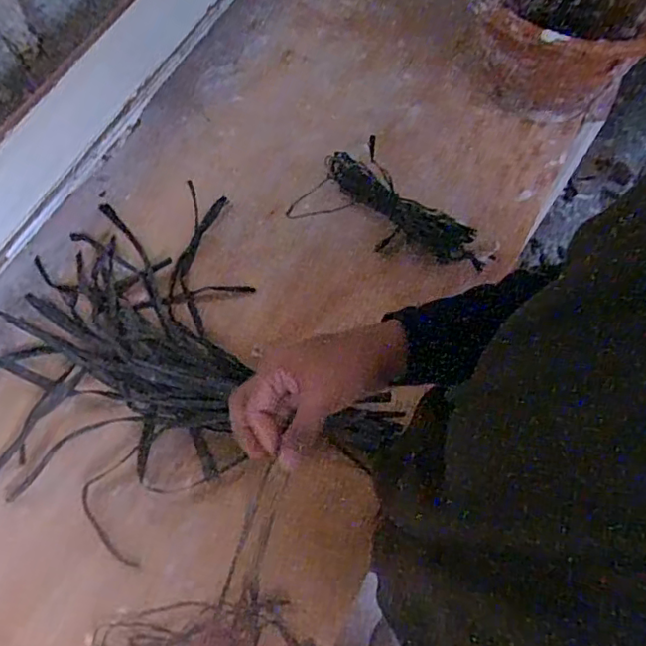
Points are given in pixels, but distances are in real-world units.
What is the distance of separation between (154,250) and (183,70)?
244 millimetres

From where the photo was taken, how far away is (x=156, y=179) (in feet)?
2.302

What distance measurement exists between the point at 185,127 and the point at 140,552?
47.6 centimetres

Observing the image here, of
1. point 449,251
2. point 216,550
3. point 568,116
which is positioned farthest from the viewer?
point 568,116

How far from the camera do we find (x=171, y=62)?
718 millimetres

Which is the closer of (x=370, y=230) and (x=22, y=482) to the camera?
(x=22, y=482)

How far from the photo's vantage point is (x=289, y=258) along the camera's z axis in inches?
26.03

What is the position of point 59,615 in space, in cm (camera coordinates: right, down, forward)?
(-22.6, 24.9, 53.3)

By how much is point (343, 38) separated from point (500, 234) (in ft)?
1.195

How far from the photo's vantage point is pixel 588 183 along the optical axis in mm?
1541

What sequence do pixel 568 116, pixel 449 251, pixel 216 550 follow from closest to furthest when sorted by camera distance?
pixel 216 550
pixel 449 251
pixel 568 116

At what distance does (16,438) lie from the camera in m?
0.588

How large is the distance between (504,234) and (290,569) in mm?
409

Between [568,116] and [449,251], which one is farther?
[568,116]

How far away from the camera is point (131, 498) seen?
1.862ft

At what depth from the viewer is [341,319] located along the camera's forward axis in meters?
0.637

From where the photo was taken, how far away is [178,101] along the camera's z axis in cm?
73.0

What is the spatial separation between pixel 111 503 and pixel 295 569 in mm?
179

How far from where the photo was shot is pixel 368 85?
0.751m

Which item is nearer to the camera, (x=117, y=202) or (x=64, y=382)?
(x=64, y=382)

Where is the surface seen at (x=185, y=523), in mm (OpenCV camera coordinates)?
(-126, 182, 561)

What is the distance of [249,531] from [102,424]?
172 mm

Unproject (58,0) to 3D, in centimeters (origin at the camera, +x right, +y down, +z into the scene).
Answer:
(-98.3, -119.6, 213.2)
